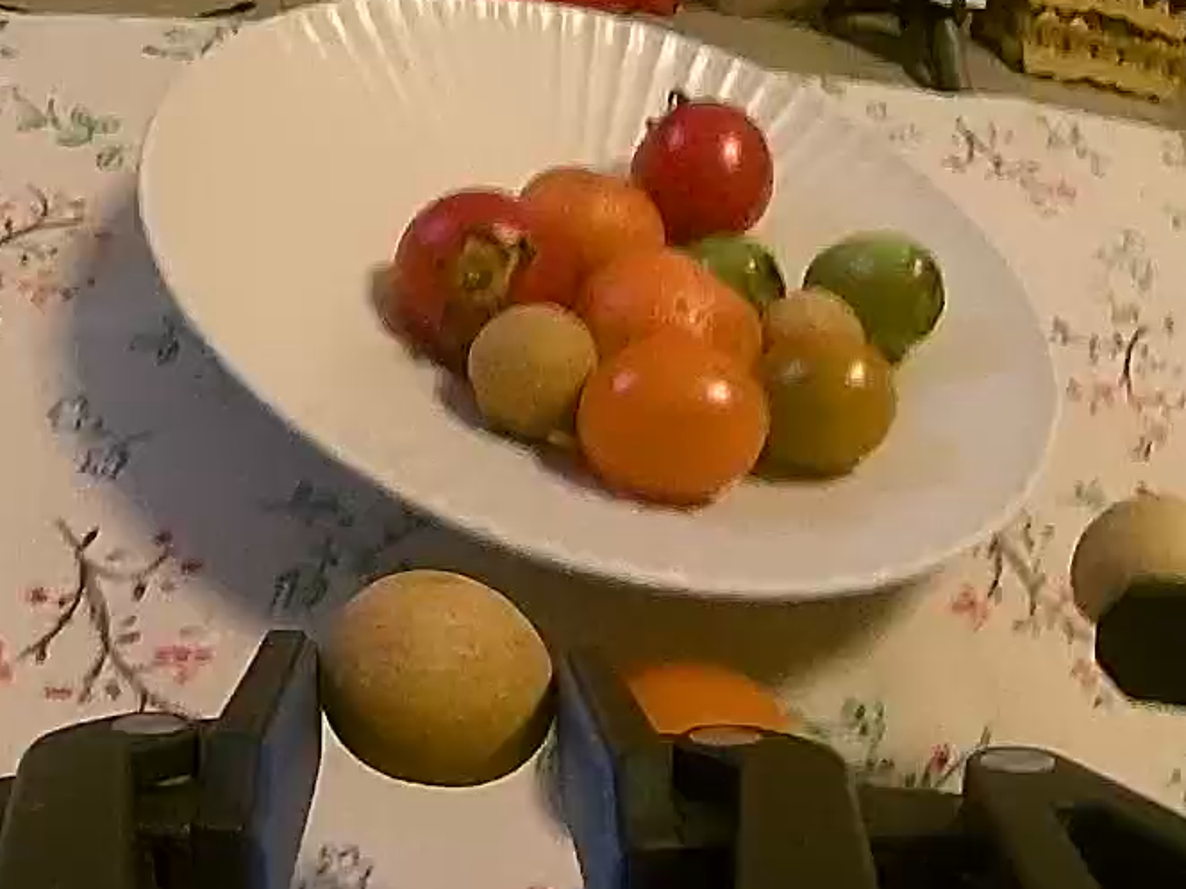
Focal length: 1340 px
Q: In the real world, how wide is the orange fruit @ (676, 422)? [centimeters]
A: About 3.5 cm.
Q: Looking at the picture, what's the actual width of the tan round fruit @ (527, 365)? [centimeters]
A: The tan round fruit @ (527, 365): about 2.2 cm.
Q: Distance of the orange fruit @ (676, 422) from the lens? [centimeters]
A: 24.3 cm.
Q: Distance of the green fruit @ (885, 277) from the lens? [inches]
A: It's roughly 11.4 in from the lens.
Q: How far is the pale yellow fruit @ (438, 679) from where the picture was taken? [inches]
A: I'd estimate 5.5 in.
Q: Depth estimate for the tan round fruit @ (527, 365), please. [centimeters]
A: Looks like 25.7 cm.
